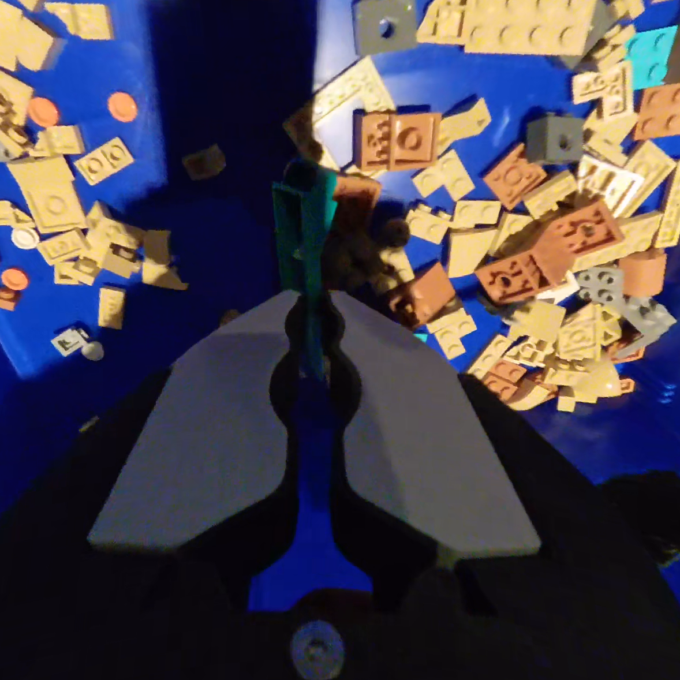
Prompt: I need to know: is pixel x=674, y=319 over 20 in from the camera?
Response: No

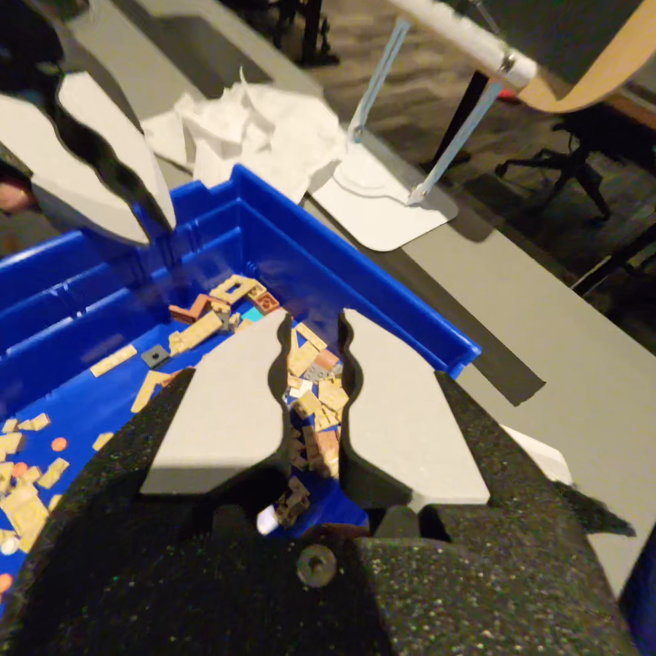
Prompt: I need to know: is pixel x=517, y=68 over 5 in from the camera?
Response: Yes

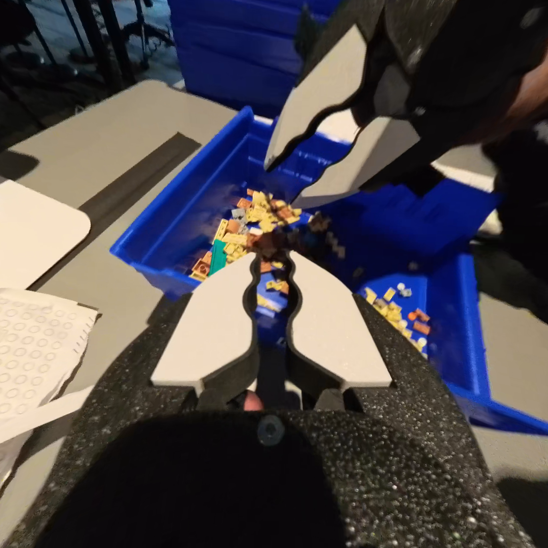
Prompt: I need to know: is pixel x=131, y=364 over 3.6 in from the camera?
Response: No

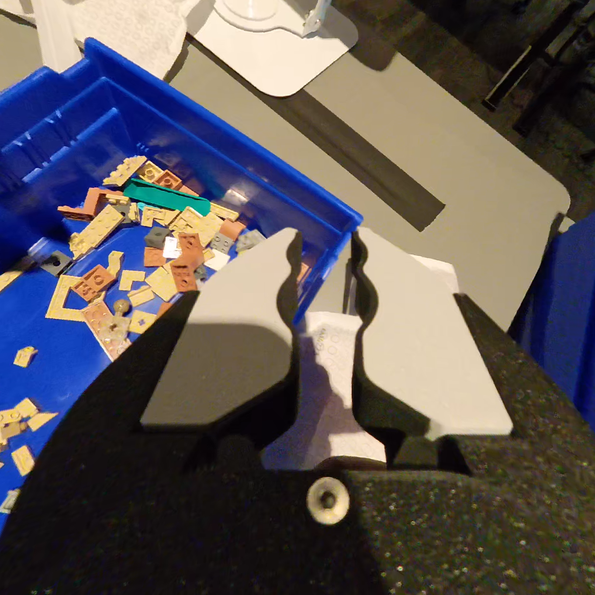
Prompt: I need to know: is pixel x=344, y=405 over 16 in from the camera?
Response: No

